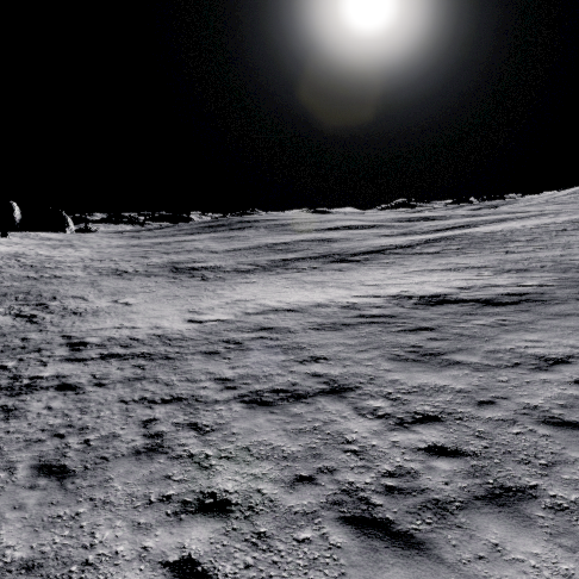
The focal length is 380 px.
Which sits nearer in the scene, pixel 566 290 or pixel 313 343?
pixel 313 343

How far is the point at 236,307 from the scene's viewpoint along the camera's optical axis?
62.4ft

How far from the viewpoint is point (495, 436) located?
656 centimetres

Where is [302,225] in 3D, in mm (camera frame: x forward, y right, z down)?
(79393, 2611, -13348)

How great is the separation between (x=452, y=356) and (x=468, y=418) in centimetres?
328

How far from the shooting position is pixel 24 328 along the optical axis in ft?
61.0

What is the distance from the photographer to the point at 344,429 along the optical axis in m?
7.28

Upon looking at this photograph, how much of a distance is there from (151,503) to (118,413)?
3603mm

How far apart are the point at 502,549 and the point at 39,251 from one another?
61.1 m

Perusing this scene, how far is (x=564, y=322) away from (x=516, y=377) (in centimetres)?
452

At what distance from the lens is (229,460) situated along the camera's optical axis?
6.73 meters

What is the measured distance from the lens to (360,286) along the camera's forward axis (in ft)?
70.7

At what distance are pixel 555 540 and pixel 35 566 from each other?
21.0 feet

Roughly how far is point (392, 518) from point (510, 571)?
1.36m

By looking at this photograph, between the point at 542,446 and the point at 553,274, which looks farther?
the point at 553,274

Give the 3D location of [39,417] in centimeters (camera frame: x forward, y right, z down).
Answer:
(916, -597, 306)

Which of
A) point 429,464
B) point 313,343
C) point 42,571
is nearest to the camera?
point 42,571

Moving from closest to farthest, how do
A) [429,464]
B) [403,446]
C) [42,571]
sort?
1. [42,571]
2. [429,464]
3. [403,446]

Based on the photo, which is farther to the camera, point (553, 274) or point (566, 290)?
point (553, 274)

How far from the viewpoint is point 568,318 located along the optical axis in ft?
39.0

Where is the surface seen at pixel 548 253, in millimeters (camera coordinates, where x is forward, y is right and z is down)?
(22064, 14962, -2107)

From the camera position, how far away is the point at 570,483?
535 centimetres

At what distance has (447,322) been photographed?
13232 mm
